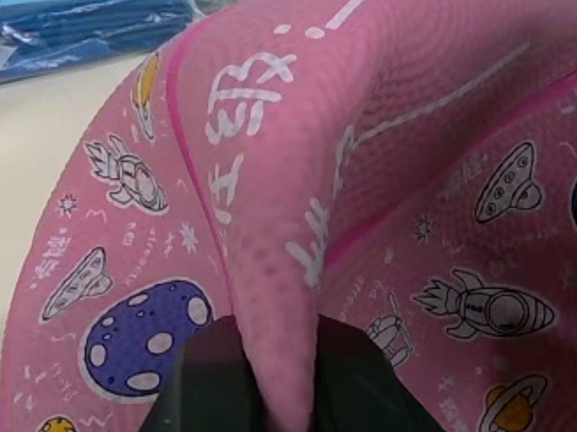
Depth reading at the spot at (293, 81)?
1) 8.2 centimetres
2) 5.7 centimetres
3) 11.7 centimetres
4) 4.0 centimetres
1) 8.2 centimetres
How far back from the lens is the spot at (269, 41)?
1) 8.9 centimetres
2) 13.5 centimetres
1) 8.9 centimetres
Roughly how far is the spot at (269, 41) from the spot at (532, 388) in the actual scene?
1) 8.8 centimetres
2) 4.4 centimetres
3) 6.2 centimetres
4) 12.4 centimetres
1) 8.8 centimetres
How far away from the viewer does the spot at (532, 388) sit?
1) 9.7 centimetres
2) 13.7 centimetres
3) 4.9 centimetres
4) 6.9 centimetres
2) 13.7 centimetres
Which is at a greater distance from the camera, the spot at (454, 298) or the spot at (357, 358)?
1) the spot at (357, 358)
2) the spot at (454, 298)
2) the spot at (454, 298)
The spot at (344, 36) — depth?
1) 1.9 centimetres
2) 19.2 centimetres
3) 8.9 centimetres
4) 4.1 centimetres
3) 8.9 centimetres
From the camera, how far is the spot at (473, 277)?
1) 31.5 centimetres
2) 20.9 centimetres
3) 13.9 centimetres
3) 13.9 centimetres
